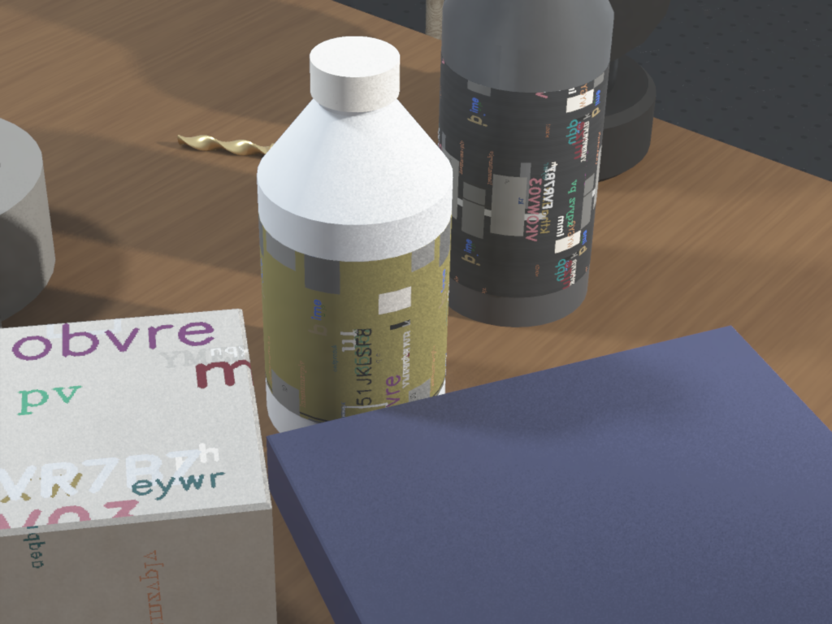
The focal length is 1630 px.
<question>Which one is more distant from the lens: pixel column 409, row 543 or pixel column 691, row 50?</question>
<answer>pixel column 691, row 50</answer>
<question>Which one is more distant from the lens: pixel column 362, row 621 or pixel column 246, row 256?</question>
<answer>pixel column 246, row 256</answer>
<question>Which one is more distant from the lens: pixel column 672, row 36 or pixel column 721, row 397?</question>
<answer>pixel column 672, row 36</answer>
<question>What's the distance from my viewpoint to the bottle at column 353, row 245?</question>
<answer>21.6 in</answer>
